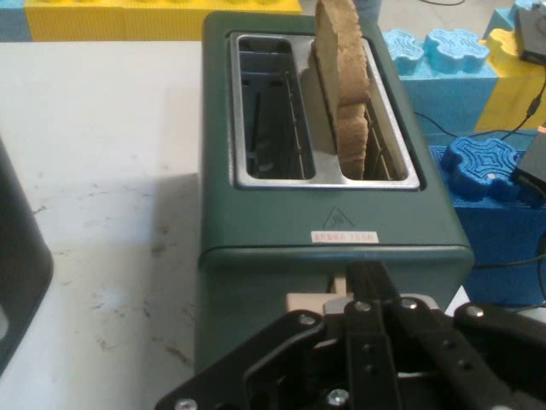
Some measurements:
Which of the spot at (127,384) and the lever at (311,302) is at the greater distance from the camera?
spot at (127,384)
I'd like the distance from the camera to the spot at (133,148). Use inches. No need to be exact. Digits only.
19
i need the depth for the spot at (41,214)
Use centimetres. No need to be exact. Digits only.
42
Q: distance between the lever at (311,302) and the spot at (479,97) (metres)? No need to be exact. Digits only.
1.01
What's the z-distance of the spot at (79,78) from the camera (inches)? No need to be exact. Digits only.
22
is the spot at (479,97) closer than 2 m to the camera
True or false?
true
